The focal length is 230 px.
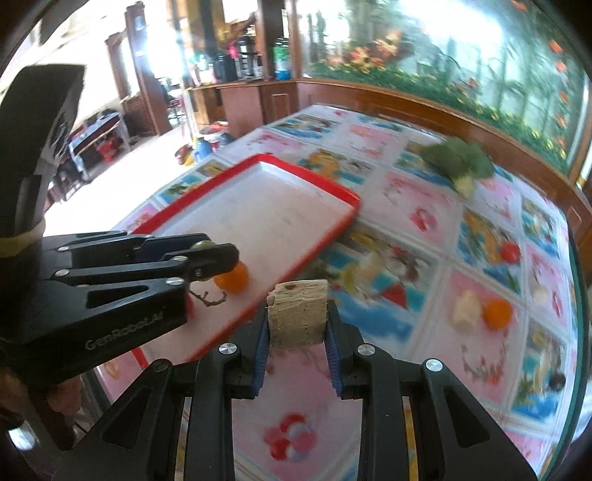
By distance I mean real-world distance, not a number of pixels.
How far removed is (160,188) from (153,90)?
356.2cm

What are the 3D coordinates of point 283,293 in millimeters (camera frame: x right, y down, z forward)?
(-5, 22, 104)

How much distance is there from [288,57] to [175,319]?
1.52m

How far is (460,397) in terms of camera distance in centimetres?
4.4

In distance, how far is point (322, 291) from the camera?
10.4 centimetres

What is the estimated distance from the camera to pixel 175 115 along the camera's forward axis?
118.78 inches

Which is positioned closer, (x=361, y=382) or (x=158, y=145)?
(x=361, y=382)

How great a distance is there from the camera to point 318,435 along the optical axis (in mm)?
132

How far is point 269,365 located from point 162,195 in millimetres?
318

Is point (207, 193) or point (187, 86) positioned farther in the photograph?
point (187, 86)

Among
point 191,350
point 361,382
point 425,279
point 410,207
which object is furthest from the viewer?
point 410,207

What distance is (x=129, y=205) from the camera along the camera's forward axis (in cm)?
164.9

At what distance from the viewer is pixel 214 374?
62mm

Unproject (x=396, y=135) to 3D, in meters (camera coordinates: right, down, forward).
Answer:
(0.225, -0.247, 0.423)

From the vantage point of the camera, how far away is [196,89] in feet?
4.69

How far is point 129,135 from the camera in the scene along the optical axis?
9.563 ft

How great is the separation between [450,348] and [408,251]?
0.398ft
